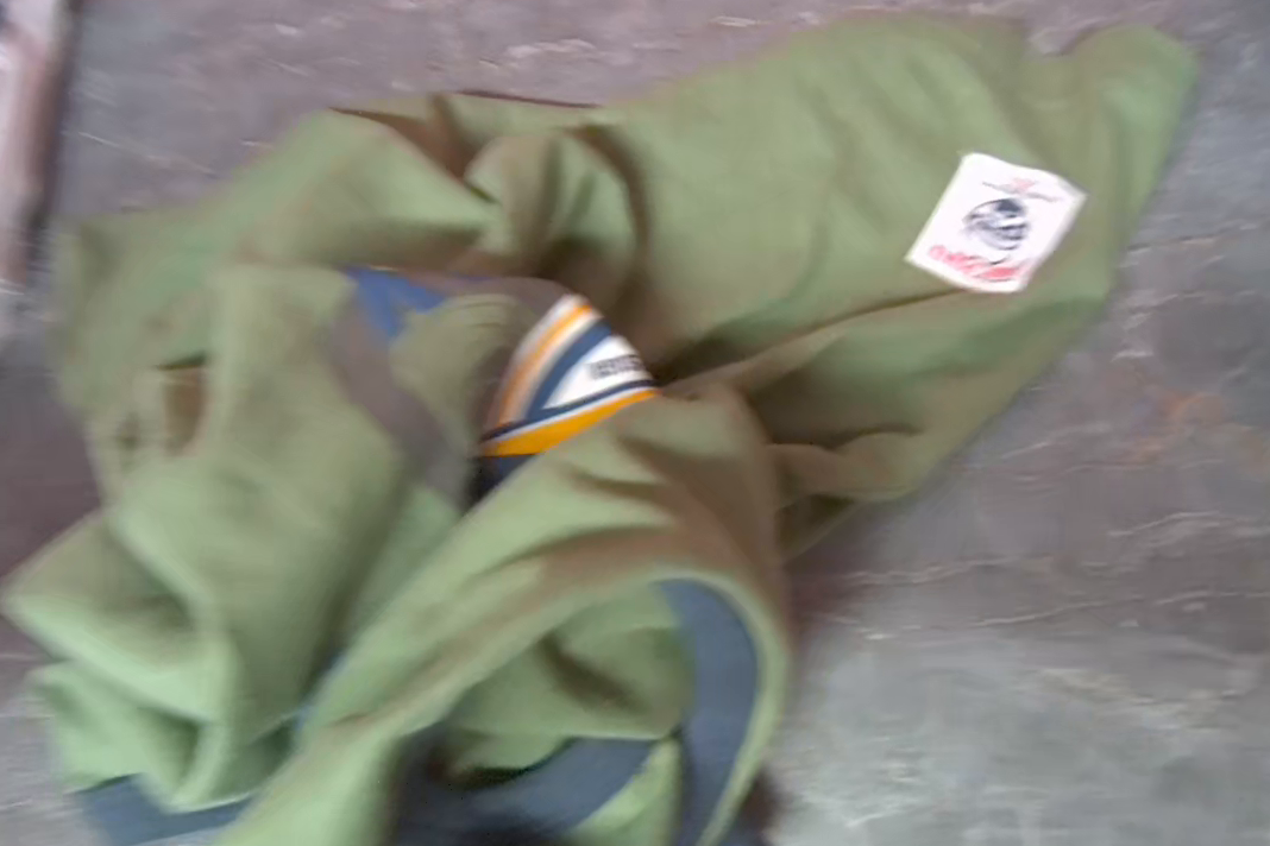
With the sewn label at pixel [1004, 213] as the goal, is the required motion of the green cloth at pixel [290, 608] to the left or to the right in the image?
right
Can you confirm whether the sewn label is wider than 2 cm? (yes/no)
yes
If the robot picked up the sewn label and carried it to the green cloth at pixel [290, 608], would that object end up farther from the camera or closer to it than where it started?
closer
Direction in the image for moving the green cloth at pixel [290, 608] to the sewn label? Answer up or down.
up
